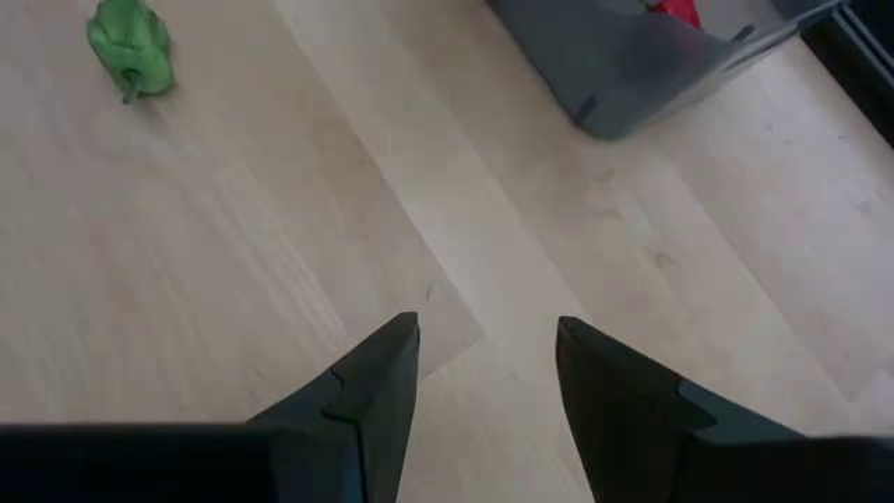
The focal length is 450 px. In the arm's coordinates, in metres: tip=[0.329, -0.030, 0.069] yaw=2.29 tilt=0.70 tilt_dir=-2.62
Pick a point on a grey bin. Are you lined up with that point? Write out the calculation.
Grey bin: pixel (629, 63)
Going straight down, the gripper lands at: (443, 359)
Offset right in the image ≈ 0.068 m
Offset up in the image ≈ 0.114 m
Image right, in the arm's axes = (cos(yaw), sin(yaw)) = (cos(2.29), sin(2.29)) = (-0.659, 0.752)
Image up, in the arm's axes = (-sin(yaw), cos(yaw)) = (-0.752, -0.659)
Move = offset right × image right + offset up × image up = 0.068 × (-0.659, 0.752) + 0.114 × (-0.752, -0.659) = (-0.131, -0.024) m
New position = tip + move = (0.329, -0.030) + (-0.131, -0.024) = (0.198, -0.054) m
Distance to move = √((-0.131)² + (-0.024)²) = 0.133 m
Lined up (within 0.02 m)? 0.133 ≥ 0.02, so no
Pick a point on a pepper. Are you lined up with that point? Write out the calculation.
Pepper: pixel (129, 37)
Going straight down, the gripper lands at: (443, 359)
Offset right in the image ≈ -0.128 m
Offset up in the image ≈ 0.116 m
Image right, in the arm's axes = (cos(yaw), sin(yaw)) = (cos(2.29), sin(2.29)) = (-0.659, 0.752)
Image up, in the arm's axes = (-sin(yaw), cos(yaw)) = (-0.752, -0.659)
Move = offset right × image right + offset up × image up = -0.128 × (-0.659, 0.752) + 0.116 × (-0.752, -0.659) = (-0.003, -0.173) m
New position = tip + move = (0.329, -0.030) + (-0.003, -0.173) = (0.326, -0.203) m
Distance to move = √((-0.003)² + (-0.173)²) = 0.173 m
Lined up (within 0.02 m)? 0.173 ≥ 0.02, so no
